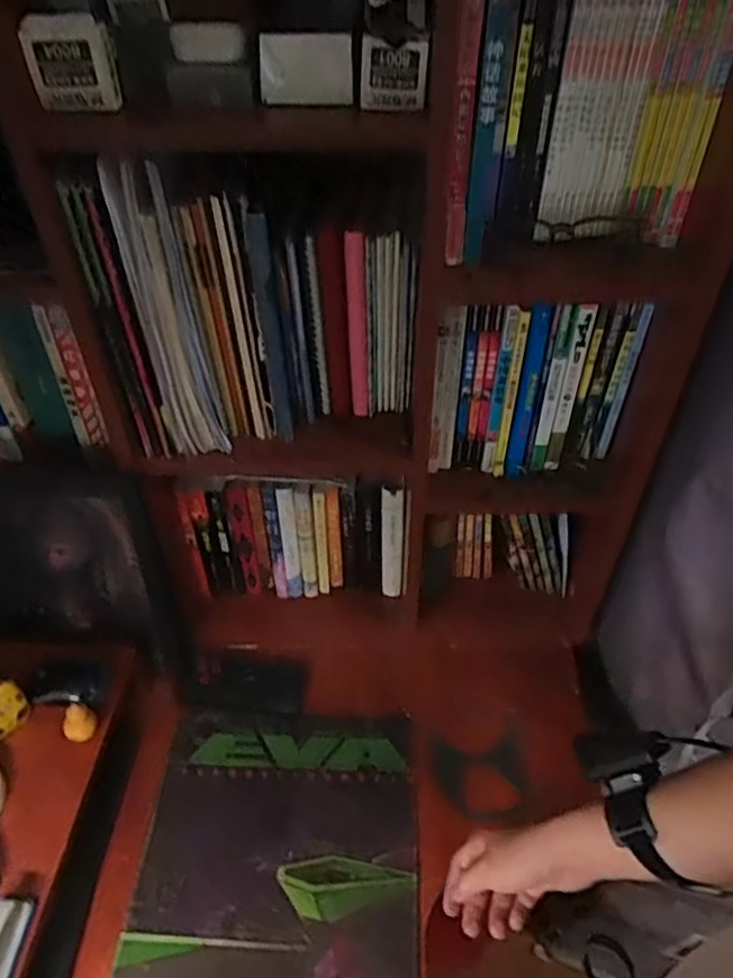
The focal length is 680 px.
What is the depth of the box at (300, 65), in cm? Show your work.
Endpoints: (259, 70), (352, 70)
Physical size ~ 7.0 cm
Size in the image = 352 - 259 = 93 px
Distance from the camera = focal length * physical size / size in the image = 680 * 7.0 / 93 = 51.2 cm
